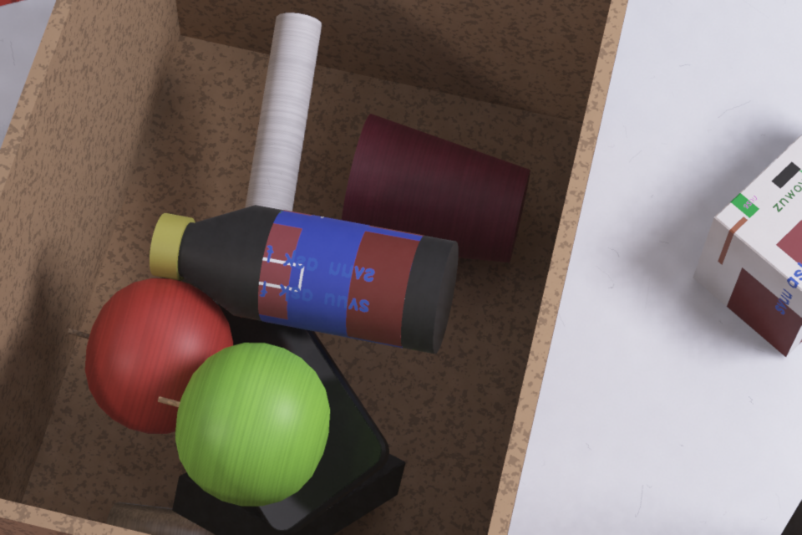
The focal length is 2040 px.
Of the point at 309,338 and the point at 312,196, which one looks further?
the point at 312,196

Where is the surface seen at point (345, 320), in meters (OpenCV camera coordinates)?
(-0.025, 0.024, 0.926)

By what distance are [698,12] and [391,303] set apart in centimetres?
39.3

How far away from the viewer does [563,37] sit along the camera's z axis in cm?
110.9

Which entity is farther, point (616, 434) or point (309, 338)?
point (616, 434)

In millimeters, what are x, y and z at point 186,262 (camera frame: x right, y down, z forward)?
(-99, -3, 944)

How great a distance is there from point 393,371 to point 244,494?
235 mm

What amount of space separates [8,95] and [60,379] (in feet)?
0.614

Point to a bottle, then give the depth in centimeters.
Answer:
[315,273], 92.2 centimeters

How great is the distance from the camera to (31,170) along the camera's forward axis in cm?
95.0

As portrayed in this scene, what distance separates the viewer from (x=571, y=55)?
1.123 m

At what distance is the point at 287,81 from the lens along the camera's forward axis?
1.083m

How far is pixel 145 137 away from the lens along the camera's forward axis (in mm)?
1172

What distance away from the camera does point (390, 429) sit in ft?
3.600

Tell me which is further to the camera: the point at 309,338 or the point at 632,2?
the point at 632,2

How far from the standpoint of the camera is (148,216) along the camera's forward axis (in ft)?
3.773

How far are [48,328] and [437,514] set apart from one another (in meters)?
0.225

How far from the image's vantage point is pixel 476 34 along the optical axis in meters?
1.127
